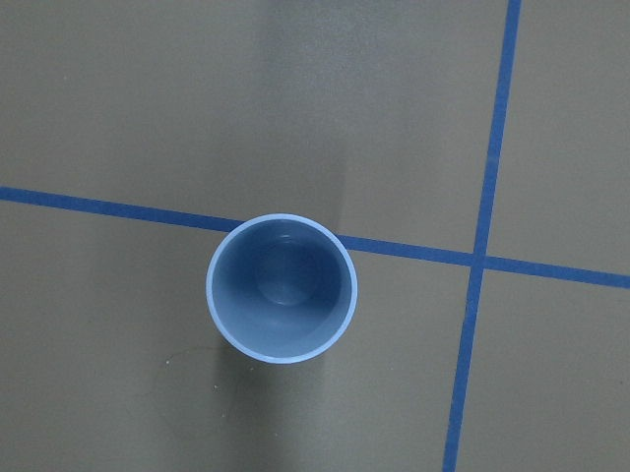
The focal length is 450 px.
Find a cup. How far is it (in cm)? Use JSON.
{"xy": [281, 287], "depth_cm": 34.3}
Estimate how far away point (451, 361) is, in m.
0.349
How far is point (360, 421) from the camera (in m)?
0.346
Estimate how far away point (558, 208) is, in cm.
35.1
